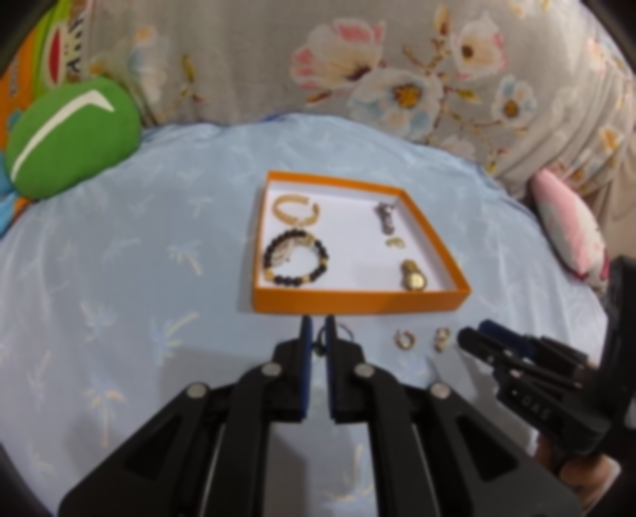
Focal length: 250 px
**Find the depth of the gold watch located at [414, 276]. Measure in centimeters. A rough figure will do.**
24 cm.

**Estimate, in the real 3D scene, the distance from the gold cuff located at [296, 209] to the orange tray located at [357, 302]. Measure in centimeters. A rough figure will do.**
16 cm.

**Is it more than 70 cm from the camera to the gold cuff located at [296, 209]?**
No.

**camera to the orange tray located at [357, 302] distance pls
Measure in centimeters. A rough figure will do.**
19 cm.

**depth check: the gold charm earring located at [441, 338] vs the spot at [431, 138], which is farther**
The spot at [431, 138].

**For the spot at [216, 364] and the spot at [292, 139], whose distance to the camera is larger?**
The spot at [292, 139].

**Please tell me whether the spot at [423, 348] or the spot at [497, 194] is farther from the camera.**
The spot at [497, 194].

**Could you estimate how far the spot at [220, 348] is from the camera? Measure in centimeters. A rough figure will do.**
16 cm.

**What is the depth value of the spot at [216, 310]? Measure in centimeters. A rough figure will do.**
18 cm.

